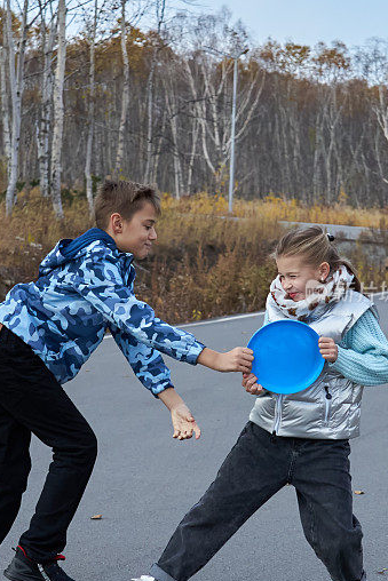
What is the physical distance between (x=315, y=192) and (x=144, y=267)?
53.6 m

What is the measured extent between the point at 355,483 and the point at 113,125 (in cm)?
6654

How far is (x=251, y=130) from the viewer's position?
7770cm

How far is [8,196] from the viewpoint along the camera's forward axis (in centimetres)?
2181

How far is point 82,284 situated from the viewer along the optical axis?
12.0 feet

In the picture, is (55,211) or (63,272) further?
(55,211)

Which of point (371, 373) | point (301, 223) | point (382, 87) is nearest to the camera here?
point (371, 373)

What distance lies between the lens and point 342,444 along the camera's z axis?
3.72m

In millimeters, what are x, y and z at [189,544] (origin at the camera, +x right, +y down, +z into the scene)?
(-17, 950, 3780)

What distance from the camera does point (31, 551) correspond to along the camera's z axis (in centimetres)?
388

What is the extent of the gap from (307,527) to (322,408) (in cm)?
46

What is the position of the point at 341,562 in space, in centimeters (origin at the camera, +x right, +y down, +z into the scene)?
(54, 99, 369)

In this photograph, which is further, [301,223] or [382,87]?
[382,87]

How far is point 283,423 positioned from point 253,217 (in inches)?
1062

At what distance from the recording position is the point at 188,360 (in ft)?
11.9

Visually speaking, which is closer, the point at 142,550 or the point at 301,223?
the point at 142,550

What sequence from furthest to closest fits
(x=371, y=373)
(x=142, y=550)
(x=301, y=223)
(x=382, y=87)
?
(x=382, y=87), (x=301, y=223), (x=142, y=550), (x=371, y=373)

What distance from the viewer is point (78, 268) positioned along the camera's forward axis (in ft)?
12.1

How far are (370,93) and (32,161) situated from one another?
30.3 m

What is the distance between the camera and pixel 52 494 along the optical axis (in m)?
3.77

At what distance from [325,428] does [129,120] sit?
6849 cm

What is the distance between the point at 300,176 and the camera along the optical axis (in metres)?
78.7

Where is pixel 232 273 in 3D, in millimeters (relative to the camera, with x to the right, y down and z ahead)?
(636, -271, 16572)
